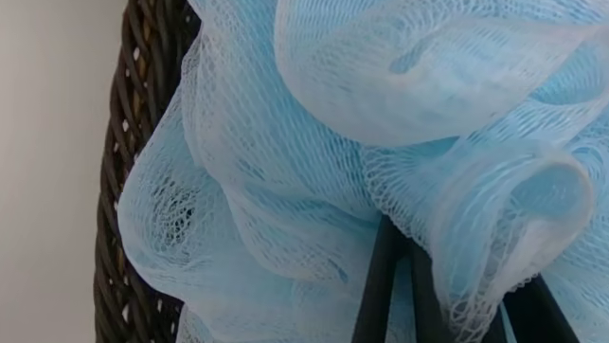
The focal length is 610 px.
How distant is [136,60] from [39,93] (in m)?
0.142

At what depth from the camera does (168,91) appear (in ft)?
0.676

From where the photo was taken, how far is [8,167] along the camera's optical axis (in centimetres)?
31.9

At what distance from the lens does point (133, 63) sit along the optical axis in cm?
20.6

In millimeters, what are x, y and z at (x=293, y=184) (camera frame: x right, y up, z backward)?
(-2, -3, -152)

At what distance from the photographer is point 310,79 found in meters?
0.142

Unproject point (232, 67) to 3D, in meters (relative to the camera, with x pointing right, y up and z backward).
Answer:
(-0.016, 0.024, -0.153)

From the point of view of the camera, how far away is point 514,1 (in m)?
0.138

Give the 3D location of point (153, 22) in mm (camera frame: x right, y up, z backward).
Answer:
(-46, 47, -208)

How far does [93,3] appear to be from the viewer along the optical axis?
33.5 centimetres

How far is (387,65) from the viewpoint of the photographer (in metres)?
0.132

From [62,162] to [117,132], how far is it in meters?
0.130

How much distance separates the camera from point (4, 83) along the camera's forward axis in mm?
330

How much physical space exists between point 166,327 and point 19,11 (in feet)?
0.714

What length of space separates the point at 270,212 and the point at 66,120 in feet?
0.656

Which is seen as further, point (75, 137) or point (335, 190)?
point (75, 137)

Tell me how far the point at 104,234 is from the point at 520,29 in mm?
131

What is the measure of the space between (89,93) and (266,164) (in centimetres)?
19.8

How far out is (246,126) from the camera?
152mm
